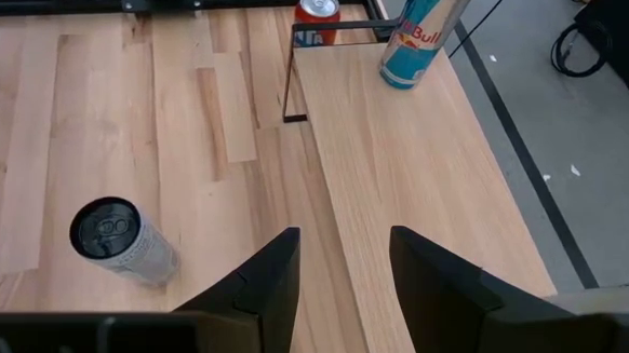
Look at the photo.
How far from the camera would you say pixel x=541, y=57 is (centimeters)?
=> The z-distance from the camera to pixel x=541, y=57 is 195.1 cm.
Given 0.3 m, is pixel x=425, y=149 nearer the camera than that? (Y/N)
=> N
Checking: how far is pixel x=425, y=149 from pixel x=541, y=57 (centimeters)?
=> The Euclidean distance from pixel x=425, y=149 to pixel x=541, y=57 measures 205.0 cm.
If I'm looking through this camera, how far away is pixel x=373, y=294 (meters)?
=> Measured from the camera, pixel x=373, y=294 is 0.309 m away.
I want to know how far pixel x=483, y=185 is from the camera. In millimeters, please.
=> The depth of pixel x=483, y=185 is 373 mm.
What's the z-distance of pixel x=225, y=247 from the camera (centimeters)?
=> The depth of pixel x=225, y=247 is 45.1 cm.
